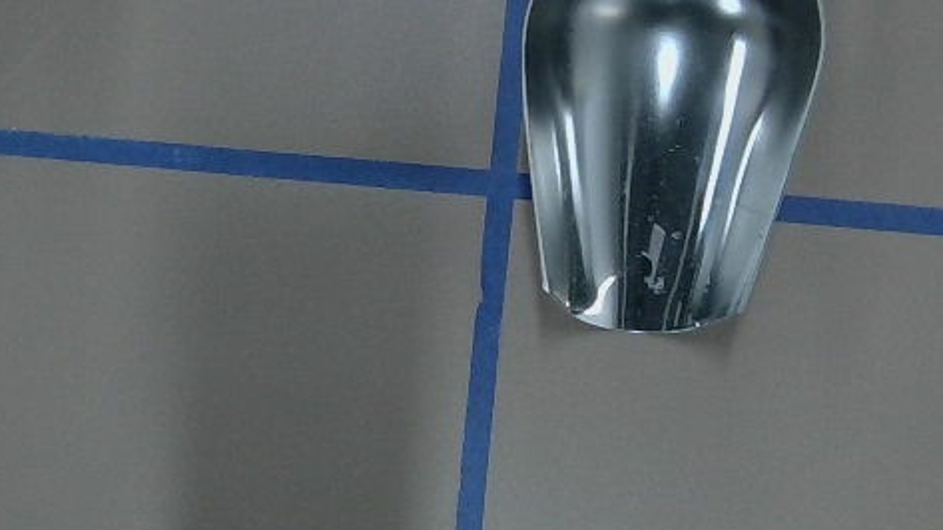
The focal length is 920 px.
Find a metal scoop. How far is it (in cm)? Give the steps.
Location: (676, 134)
Endpoints: (523, 54), (820, 54)
Span in the image = 820 - 523 = 297 px
True span ≈ 9.5 cm
Depth = focal length * true span / span in the image = 920 * 9.5 / 297 = 29.4 cm
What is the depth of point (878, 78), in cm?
33.3
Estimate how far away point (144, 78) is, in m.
0.350
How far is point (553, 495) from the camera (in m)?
0.337
